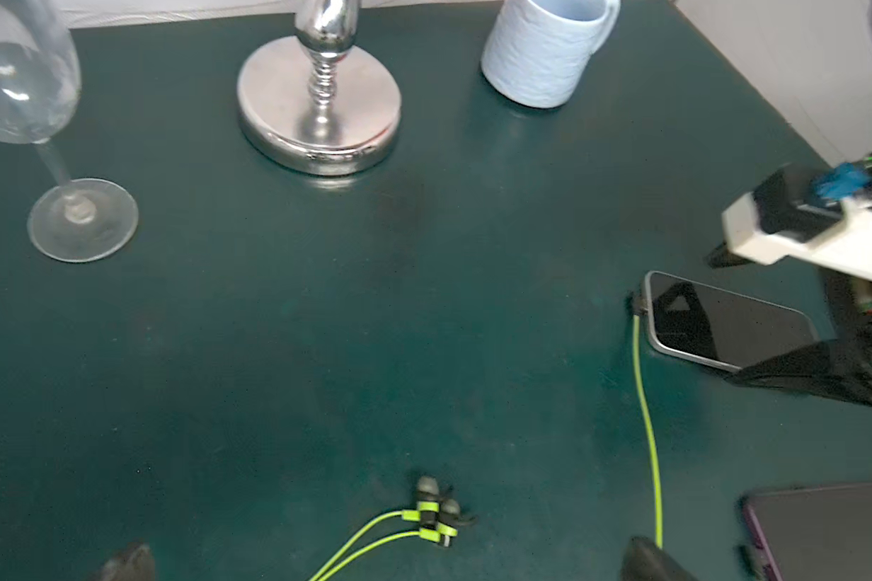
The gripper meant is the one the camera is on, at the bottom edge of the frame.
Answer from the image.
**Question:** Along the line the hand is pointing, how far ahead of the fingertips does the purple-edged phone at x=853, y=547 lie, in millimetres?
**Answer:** Approximately 155mm.

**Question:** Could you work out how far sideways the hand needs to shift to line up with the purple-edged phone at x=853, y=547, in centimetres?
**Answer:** 31.8cm right.

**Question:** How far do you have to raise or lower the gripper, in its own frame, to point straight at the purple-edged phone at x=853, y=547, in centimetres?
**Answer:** 19.8cm down.

